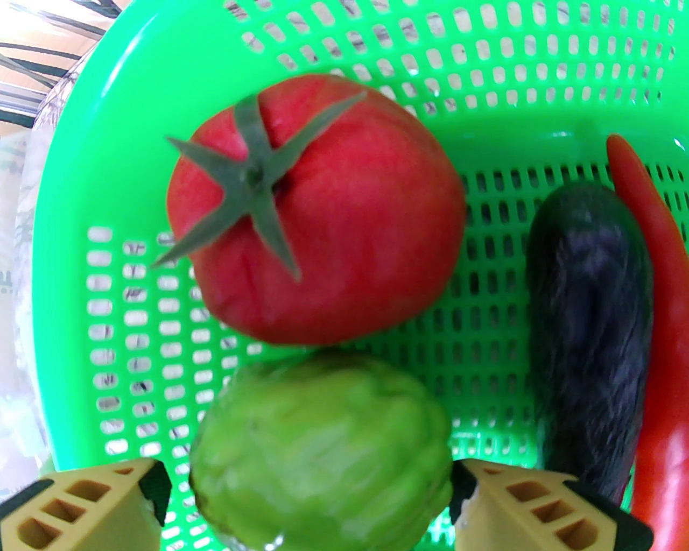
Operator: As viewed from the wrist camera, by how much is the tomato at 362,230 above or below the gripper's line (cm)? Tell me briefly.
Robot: Target offset 5.9 cm up.
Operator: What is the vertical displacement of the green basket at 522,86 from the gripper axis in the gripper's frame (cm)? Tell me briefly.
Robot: Move 9.9 cm up.
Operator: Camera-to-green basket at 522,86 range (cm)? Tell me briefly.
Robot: I'd say 8.4 cm.
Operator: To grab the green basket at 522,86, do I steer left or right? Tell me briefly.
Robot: It's right for the green basket at 522,86.
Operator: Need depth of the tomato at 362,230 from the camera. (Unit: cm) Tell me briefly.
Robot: The camera is 7.5 cm from the tomato at 362,230.
